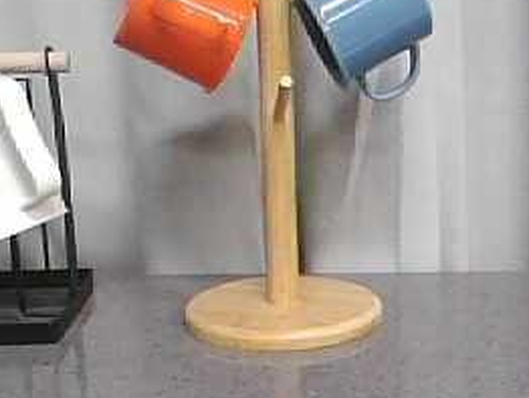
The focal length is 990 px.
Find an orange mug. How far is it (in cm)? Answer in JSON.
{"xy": [184, 17], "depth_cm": 62.0}
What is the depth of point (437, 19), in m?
0.73
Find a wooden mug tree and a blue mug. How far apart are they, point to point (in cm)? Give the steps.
Wooden mug tree: at (277, 91), depth ≈ 62.0 cm
Blue mug: at (364, 11), depth ≈ 61.6 cm
Gap across the image ≈ 7.3 cm
Depth gap = 62.0 - 61.6 = 0.4 cm
Total distance = sqrt(gap across the image^2 + depth gap^2) = sqrt(7.3^2 + 0.4^2) = 7.3 cm
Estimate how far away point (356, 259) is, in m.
0.78
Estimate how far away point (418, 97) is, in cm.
74.1
